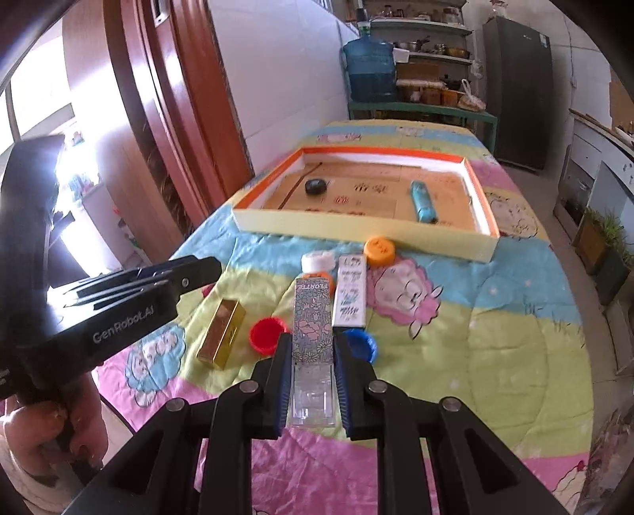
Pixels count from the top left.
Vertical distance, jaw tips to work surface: 4.6 cm.
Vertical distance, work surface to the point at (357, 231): 1.6 cm.
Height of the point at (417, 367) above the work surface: 0.0 cm.
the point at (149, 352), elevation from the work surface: 0.0 cm.
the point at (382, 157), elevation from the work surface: 1.7 cm.
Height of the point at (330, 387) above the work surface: 5.7 cm.
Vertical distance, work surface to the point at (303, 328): 6.1 cm.
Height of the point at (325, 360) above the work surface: 5.9 cm.
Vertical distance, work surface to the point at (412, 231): 2.5 cm.
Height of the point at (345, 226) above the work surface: 2.0 cm.
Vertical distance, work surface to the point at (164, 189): 2.8 cm.
